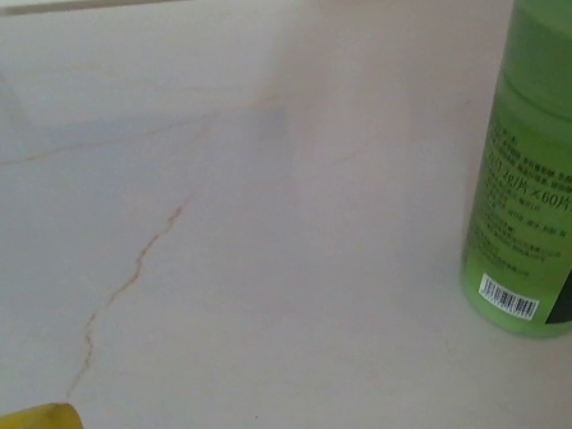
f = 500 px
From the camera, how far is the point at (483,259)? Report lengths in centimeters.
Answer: Estimated at 15.7 centimeters.
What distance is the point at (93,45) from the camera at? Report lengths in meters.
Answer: 0.352 meters from the camera.
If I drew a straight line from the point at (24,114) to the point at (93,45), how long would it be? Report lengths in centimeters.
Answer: Looks like 7.7 centimeters.
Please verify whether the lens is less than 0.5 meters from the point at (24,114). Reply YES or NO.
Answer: YES
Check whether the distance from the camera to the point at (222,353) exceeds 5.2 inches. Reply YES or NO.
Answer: YES
